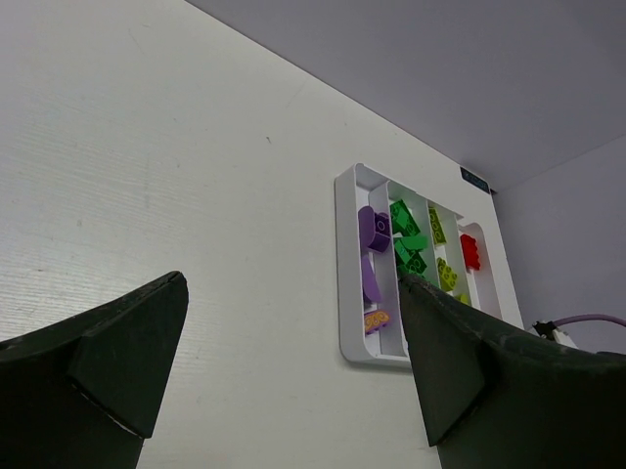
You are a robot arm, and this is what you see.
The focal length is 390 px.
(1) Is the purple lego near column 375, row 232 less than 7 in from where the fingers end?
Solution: no
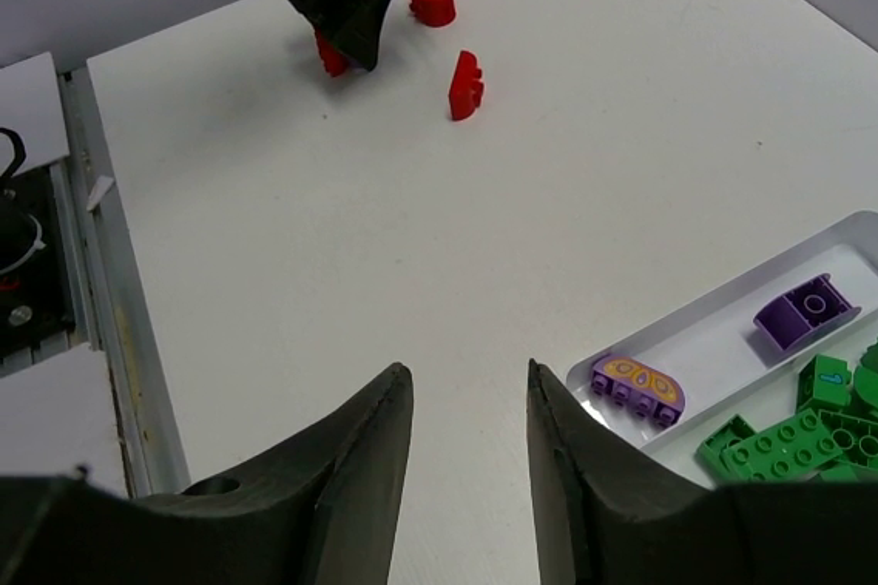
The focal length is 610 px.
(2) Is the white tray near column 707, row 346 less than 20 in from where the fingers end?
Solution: yes
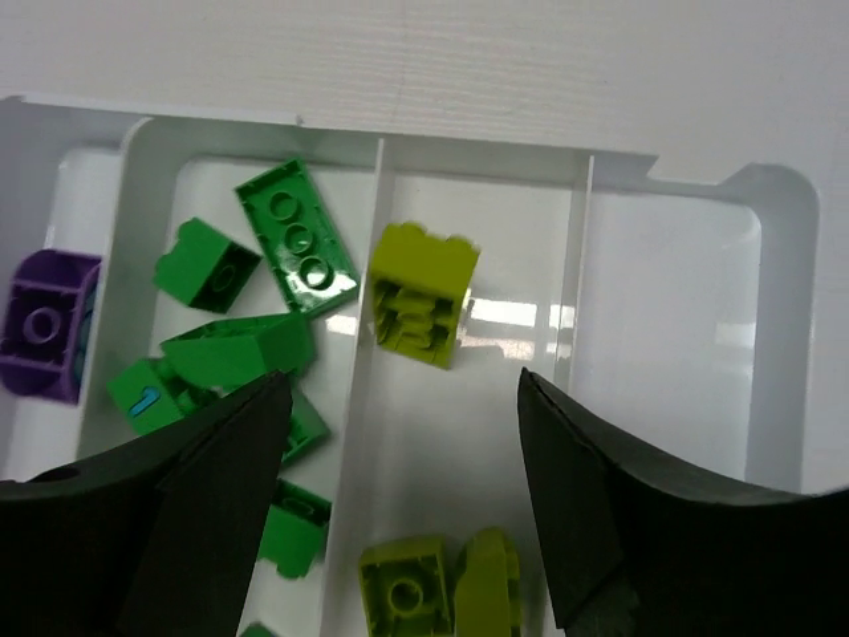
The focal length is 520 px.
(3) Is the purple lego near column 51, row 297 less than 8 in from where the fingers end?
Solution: yes
